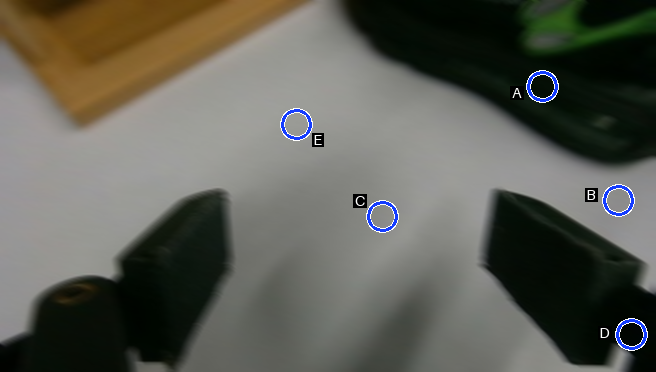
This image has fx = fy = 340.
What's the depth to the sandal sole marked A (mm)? 150 mm
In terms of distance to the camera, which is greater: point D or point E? point E
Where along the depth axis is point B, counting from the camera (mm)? 150 mm
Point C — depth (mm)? 138 mm
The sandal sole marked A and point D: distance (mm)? 120 mm
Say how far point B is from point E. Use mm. 150 mm
